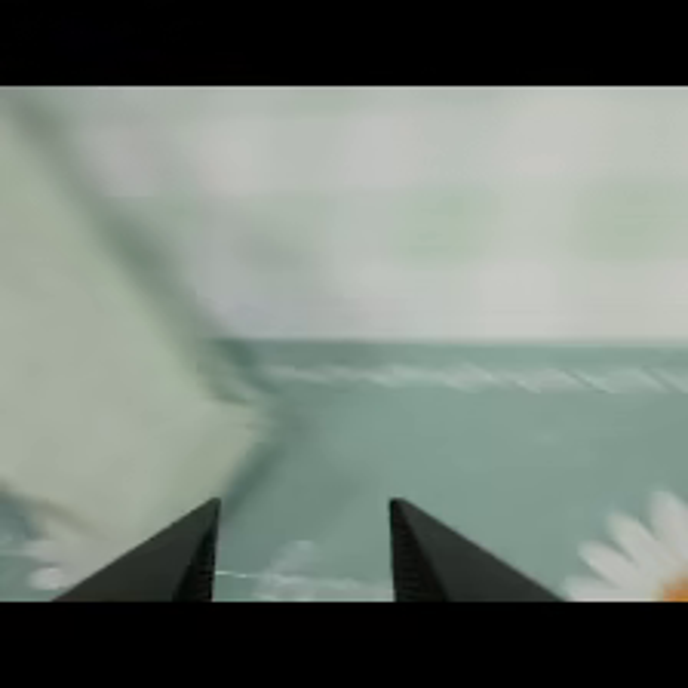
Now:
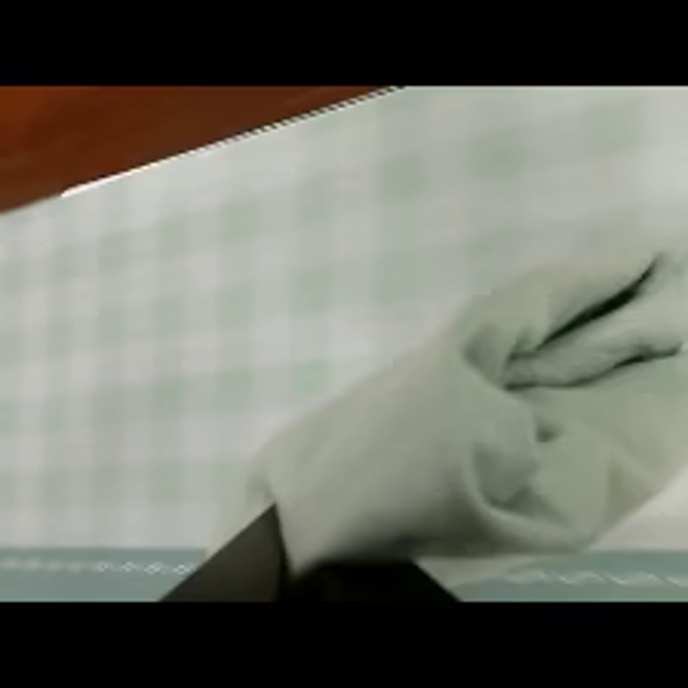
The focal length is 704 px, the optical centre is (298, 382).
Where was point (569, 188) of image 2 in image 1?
out of view
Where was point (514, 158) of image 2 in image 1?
out of view
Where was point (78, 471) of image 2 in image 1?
out of view
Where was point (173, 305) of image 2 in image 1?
out of view
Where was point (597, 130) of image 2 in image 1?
out of view
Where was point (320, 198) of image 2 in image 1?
out of view
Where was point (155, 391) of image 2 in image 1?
out of view
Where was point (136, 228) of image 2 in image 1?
out of view
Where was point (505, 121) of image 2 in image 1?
out of view
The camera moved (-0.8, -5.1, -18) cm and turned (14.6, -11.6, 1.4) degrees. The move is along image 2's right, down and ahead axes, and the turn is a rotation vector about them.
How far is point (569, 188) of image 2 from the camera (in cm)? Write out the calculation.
Match in image 1: out of view, so can't triangulate
Depth by eye: about 50.6 cm
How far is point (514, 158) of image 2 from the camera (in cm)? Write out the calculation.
Match in image 1: out of view, so can't triangulate
Depth by eye: about 52.8 cm
